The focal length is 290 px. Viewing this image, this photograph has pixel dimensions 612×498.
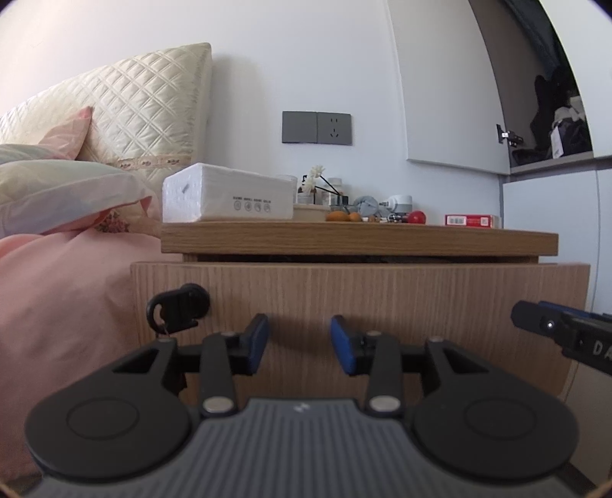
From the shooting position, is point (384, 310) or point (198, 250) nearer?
point (384, 310)

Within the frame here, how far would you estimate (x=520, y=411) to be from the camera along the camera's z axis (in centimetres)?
4.5

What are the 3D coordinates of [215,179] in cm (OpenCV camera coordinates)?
(-8.4, -7.1, 25.6)

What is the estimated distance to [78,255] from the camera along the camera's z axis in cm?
22.3

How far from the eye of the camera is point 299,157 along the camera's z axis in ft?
2.140

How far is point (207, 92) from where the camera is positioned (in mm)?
579

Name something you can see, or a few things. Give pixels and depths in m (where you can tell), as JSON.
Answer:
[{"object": "red box", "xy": [472, 220]}, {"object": "white tissue pack", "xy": [226, 199], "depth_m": 0.267}, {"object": "key", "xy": [178, 308], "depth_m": 0.139}, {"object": "red ball", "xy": [416, 217], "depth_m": 0.447}]

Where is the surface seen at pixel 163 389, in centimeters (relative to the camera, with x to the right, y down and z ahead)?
(-3.7, 3.5, 6.2)

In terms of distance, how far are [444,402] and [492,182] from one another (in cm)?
83.9

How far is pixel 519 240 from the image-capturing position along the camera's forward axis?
0.214 metres

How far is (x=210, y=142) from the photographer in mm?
636

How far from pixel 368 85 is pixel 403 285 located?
67.6cm

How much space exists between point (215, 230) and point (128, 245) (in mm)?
205

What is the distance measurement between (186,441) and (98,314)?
23.3cm

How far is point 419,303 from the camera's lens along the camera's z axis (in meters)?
0.158

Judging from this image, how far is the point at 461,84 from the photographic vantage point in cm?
61.6

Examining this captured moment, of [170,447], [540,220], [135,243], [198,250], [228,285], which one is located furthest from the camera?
[540,220]

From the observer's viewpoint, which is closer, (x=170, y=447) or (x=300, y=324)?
(x=170, y=447)
